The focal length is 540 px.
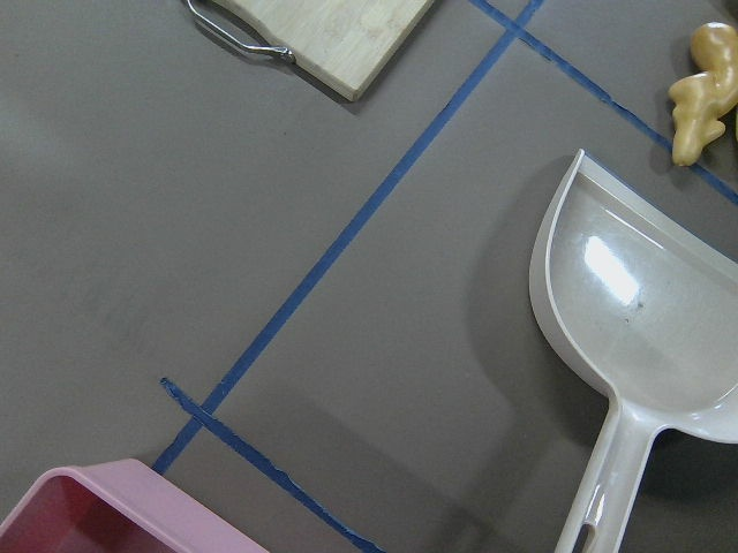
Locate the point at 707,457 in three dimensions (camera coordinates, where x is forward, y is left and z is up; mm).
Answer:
(408, -258, -136)

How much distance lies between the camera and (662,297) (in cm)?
42.6

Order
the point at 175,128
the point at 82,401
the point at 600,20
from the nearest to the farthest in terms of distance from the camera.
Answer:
the point at 82,401 → the point at 175,128 → the point at 600,20

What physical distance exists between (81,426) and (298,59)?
317mm

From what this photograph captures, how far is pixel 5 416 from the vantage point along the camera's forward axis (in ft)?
1.201

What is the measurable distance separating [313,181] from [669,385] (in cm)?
31.7

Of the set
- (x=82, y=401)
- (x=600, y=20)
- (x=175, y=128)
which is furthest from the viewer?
(x=600, y=20)

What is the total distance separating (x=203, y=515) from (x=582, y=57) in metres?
0.463

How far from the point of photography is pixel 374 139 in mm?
426

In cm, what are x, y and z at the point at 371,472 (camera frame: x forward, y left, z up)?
(38.3, -0.2, -13.8)

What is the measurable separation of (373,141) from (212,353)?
0.669 ft

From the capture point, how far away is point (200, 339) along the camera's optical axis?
38.7 centimetres

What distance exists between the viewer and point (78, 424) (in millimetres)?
370

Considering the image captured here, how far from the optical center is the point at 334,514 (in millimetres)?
376

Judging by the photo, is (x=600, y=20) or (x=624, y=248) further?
(x=600, y=20)

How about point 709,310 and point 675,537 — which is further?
point 709,310

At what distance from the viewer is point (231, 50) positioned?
42.8cm

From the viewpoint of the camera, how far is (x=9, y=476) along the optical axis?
360 mm

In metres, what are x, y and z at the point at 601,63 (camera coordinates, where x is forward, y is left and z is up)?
(0.459, -0.199, 0.185)

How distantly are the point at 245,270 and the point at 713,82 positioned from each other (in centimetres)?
41.1

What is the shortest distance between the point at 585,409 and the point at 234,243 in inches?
11.50

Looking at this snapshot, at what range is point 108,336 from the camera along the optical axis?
381 mm

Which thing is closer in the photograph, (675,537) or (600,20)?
(675,537)
